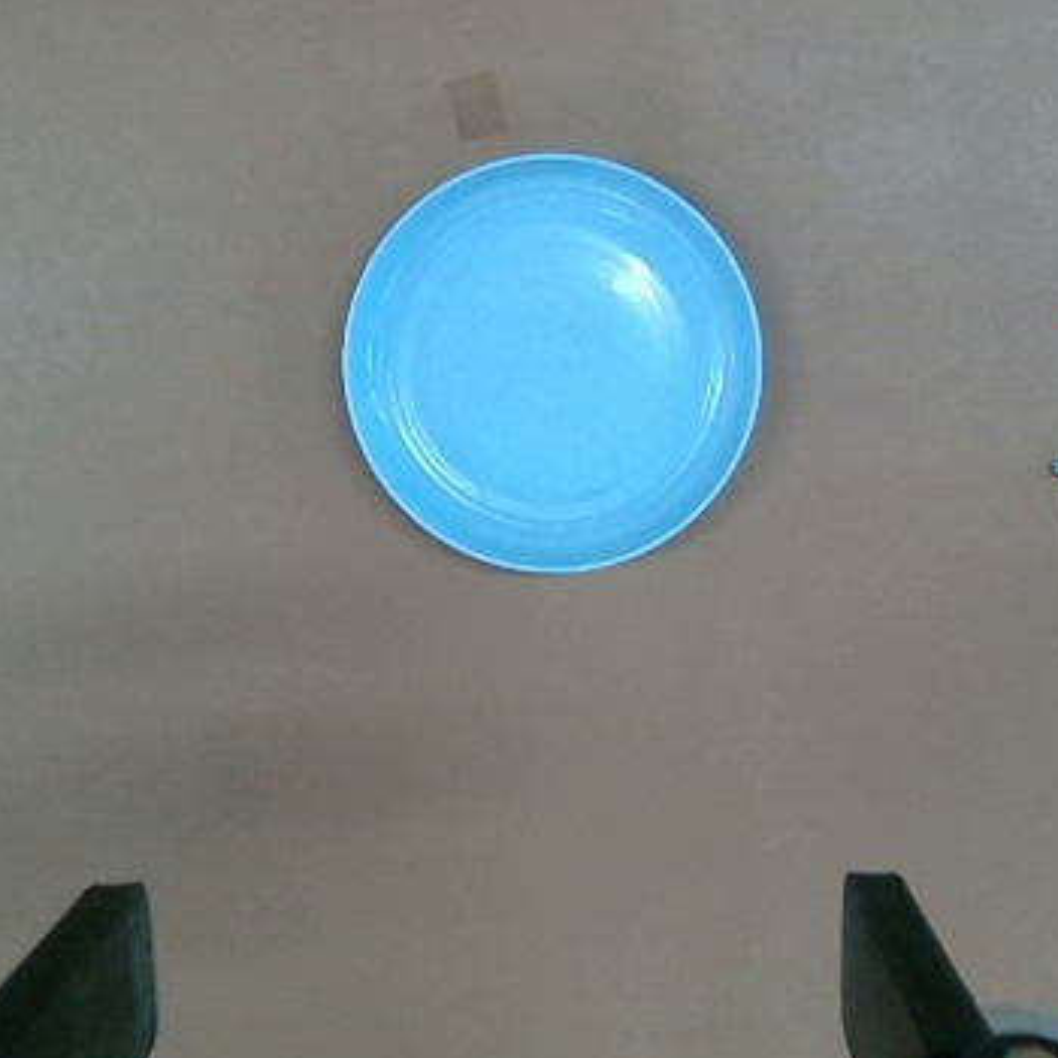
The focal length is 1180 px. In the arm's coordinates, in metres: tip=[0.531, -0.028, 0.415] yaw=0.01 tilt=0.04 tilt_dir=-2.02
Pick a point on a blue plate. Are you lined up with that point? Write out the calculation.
Blue plate: pixel (551, 364)
Going straight down, the gripper lands at: (572, 484)
Gap right in the picture ≈ -0.009 m
Gap up in the picture ≈ 0.059 m
Picture right, in the arm's axes = (cos(yaw), sin(yaw)) = (cos(0.01), sin(0.01)) = (1.000, 0.010)
Picture up, in the arm's axes = (-sin(yaw), cos(yaw)) = (-0.010, 1.000)
Move = gap right × picture right + gap up × picture up = -0.009 × (1.000, 0.010) + 0.059 × (-0.010, 1.000) = (-0.010, 0.059) m
Target = tip + move = (0.531, -0.028) + (-0.010, 0.059) = (0.521, 0.031) m
Distance to move = √((-0.010)² + 0.059²) = 0.060 m
Lined up (within 0.02 m)? 0.060 ≥ 0.02, so no
